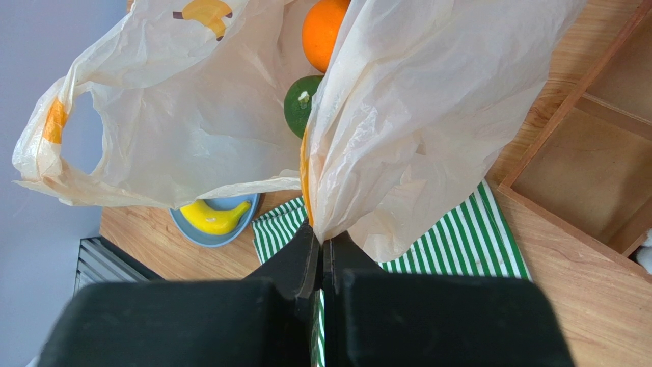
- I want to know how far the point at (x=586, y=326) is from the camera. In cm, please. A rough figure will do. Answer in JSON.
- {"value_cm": 27}
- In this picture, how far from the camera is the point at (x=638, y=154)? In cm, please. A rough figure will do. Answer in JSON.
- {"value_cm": 25}
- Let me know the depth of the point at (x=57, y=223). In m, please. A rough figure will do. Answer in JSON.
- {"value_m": 0.66}
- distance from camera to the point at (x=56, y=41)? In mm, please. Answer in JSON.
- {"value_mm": 567}
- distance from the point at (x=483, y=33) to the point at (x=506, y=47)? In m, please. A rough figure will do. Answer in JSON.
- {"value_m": 0.01}
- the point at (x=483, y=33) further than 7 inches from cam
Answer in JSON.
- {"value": false}
